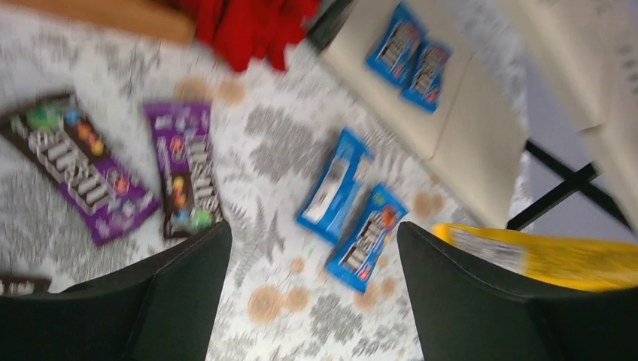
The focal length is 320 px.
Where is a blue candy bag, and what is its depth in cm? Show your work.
Position in the image: (350, 266)
Endpoints: (344, 281), (395, 197)
Apparent size = √((395 − 344)² + (281 − 197)²) = 98 px
Physical size ≈ 13.5 cm
Distance = focal length × physical size ÷ apparent size = 320 × 13.5 ÷ 98 = 44.1 cm
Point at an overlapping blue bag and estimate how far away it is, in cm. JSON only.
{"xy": [388, 59], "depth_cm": 43.5}
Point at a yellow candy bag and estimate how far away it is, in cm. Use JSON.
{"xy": [578, 263], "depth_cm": 18.3}
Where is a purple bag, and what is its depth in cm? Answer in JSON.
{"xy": [47, 128], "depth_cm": 25.4}
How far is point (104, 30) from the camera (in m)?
0.295
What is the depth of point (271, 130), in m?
0.381
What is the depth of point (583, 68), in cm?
31.7
